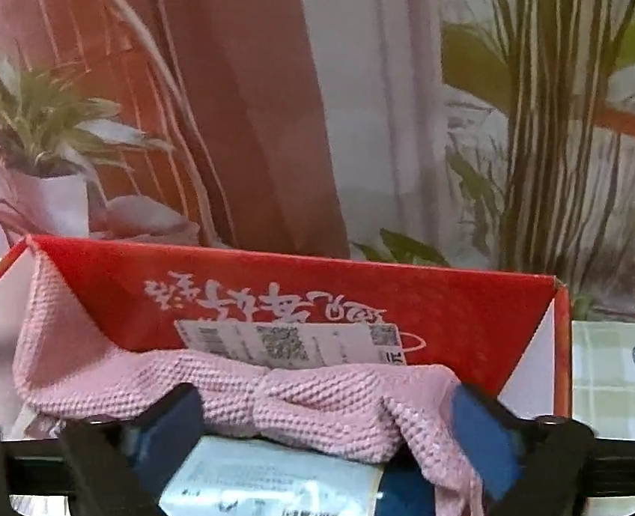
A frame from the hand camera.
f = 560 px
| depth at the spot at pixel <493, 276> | 22.3 centimeters |
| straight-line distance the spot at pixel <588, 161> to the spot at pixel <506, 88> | 8.4 centimeters |
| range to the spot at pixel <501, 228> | 45.7 centimeters |
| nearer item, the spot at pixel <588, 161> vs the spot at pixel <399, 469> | the spot at pixel <399, 469> |
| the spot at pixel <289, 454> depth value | 23.8 centimeters |
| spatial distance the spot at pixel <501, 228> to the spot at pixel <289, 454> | 29.8 centimeters |
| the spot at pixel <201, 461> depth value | 23.3 centimeters |
